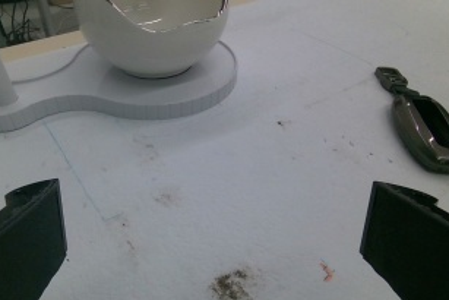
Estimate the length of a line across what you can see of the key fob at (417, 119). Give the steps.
Physical size ≈ 4.6 cm
Edges: (396, 134), (441, 104)
Apparent size = √((441 − 396)² + (134 − 104)²) = 54 px
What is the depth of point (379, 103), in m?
0.297
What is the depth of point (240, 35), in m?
0.406
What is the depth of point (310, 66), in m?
0.348
